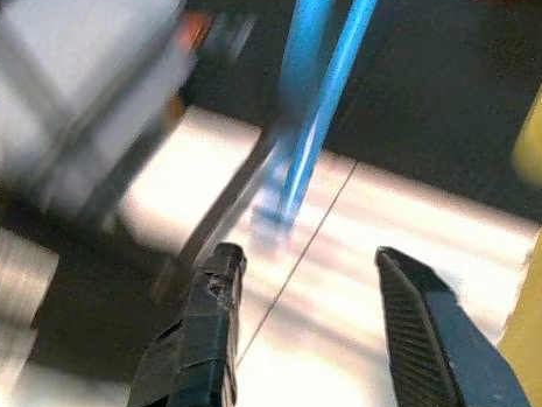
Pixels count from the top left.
How much farther pixel (219, 234) is than pixel (74, 166) from the camera: 12.2 cm.
The distance between the camera and pixel (121, 81) comes out to 84.3 cm.
The camera is separated from pixel (438, 260) by 82.0 cm.
The depth of pixel (421, 217) is 87.1 cm.
